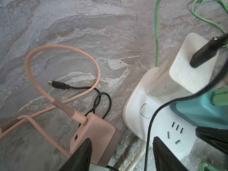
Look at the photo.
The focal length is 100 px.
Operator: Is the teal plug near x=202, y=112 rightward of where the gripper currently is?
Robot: Yes
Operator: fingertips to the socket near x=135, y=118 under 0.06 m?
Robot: Yes
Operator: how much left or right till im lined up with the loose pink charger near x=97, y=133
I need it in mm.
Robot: left by 26
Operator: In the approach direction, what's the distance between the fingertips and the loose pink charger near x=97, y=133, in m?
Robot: 0.011
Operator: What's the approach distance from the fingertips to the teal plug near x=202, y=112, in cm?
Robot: 0.7
